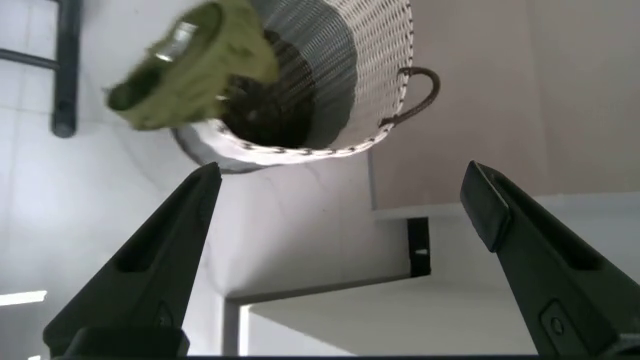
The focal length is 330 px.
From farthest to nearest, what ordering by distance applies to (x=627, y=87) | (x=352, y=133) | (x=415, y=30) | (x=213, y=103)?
1. (x=415, y=30)
2. (x=627, y=87)
3. (x=352, y=133)
4. (x=213, y=103)

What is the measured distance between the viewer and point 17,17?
23.77 inches

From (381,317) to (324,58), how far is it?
2.053 feet

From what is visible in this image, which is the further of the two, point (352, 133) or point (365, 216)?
point (365, 216)

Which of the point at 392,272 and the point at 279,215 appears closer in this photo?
the point at 279,215

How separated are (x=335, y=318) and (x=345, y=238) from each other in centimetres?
43.9

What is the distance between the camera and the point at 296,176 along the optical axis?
0.987 m

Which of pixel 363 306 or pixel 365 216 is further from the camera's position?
pixel 365 216

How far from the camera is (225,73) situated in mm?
345

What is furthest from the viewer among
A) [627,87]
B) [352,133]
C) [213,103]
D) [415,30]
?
[415,30]

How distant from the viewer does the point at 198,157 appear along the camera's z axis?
663 millimetres

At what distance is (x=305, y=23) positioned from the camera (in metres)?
0.756

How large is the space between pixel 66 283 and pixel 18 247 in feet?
0.336

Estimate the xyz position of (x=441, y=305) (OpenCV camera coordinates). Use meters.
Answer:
(0.304, 0.306, 0.792)

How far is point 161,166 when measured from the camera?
74.3cm

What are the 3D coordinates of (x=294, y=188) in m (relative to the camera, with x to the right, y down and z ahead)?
(-0.071, 0.022, 0.976)

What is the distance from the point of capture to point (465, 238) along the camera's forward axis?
3.687 feet

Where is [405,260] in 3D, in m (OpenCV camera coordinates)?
(0.346, 0.314, 1.281)

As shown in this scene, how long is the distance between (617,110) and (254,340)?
96.5 cm

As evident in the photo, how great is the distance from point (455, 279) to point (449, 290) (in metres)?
0.181

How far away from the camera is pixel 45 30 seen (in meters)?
0.628

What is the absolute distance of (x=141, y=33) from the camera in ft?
2.436

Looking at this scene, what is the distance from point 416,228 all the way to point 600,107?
0.695 m
